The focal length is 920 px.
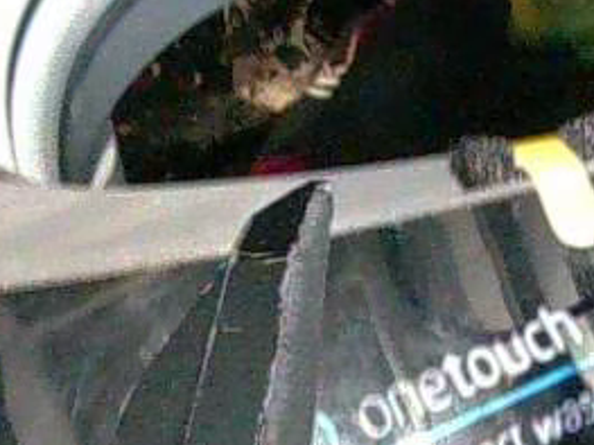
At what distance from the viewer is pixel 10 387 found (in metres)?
0.121

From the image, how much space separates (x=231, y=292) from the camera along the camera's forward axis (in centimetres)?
8.7

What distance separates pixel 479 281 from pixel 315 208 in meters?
0.040

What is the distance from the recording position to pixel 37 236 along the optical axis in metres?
0.137

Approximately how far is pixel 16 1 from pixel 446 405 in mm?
283

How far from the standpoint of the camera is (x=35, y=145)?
13.26 inches

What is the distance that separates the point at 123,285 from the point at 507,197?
2.26 inches

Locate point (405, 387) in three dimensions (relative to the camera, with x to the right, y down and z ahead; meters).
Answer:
(0.014, 0.021, 0.122)

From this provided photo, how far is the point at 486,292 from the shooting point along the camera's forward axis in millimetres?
130

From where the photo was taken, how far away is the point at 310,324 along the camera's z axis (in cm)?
9.0

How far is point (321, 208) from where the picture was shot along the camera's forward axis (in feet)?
0.334

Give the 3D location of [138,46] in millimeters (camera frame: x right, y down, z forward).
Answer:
(-77, -86, 449)

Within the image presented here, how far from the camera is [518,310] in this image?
0.129 metres

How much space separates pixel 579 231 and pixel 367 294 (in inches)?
1.35

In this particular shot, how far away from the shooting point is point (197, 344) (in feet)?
0.270

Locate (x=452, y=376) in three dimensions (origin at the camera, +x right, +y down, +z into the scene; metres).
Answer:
(0.021, 0.020, 0.124)
